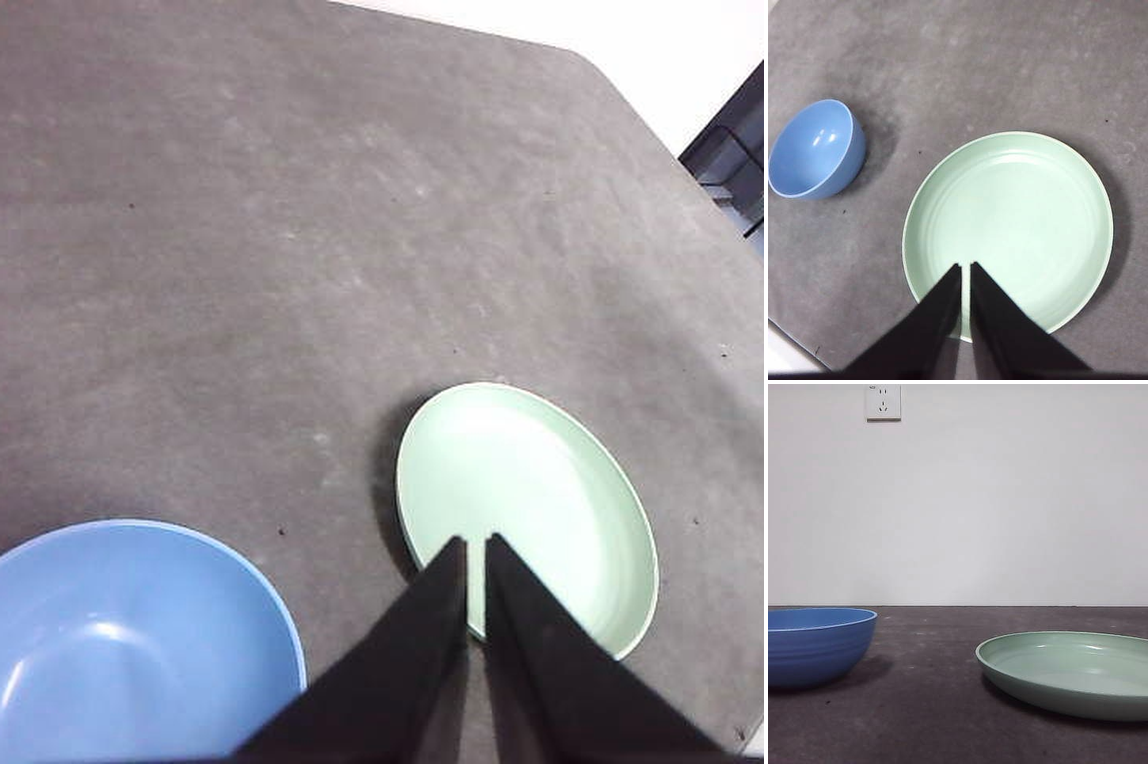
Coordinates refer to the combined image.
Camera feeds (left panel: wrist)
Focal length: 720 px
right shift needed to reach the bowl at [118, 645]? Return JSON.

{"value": false}

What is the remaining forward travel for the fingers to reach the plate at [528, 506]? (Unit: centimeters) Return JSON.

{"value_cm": 33.0}

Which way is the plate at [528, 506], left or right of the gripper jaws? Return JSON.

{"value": "right"}

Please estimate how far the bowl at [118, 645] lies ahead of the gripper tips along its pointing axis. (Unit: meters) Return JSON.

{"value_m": 0.155}

